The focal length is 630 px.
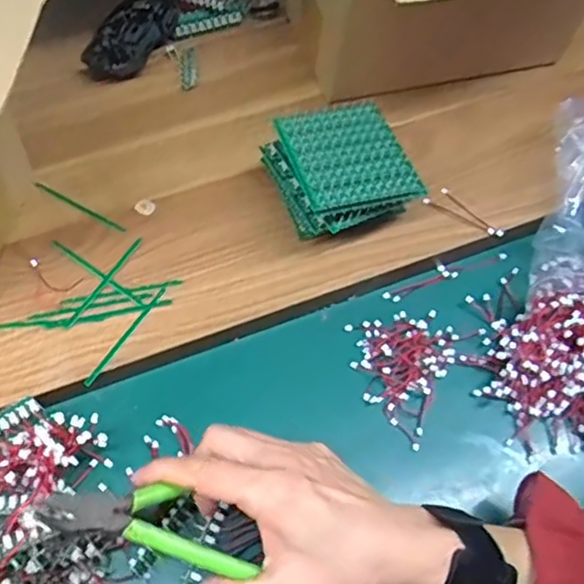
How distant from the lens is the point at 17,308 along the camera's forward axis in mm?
428

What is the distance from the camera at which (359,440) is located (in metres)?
0.450

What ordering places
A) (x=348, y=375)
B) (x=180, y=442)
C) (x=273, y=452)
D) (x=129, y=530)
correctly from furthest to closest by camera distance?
1. (x=348, y=375)
2. (x=180, y=442)
3. (x=273, y=452)
4. (x=129, y=530)

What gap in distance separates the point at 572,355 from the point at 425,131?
0.209m

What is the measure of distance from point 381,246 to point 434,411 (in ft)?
0.411

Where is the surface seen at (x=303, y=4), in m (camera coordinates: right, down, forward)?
(0.010, -0.252, 0.555)

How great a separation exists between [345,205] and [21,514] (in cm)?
28.1

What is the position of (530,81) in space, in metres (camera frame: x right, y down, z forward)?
(0.207, -0.184, 0.574)

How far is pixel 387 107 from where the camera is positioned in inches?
21.86

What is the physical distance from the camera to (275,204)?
485 mm

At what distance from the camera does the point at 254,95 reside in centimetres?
55.0

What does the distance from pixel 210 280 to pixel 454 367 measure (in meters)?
0.187

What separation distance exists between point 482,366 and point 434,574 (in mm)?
187

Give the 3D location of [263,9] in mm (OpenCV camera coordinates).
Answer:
(-27, -266, 592)

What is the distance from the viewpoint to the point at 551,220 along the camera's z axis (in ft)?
1.689

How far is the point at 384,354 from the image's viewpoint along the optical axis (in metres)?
0.462

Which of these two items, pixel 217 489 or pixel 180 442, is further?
pixel 180 442

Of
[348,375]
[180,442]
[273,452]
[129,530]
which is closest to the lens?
[129,530]

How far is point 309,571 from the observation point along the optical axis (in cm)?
30.6

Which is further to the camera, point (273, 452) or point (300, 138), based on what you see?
point (300, 138)

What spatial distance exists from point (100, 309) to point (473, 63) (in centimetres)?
36.8

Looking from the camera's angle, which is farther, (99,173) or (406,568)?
(99,173)

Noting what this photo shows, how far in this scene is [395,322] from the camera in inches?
18.96
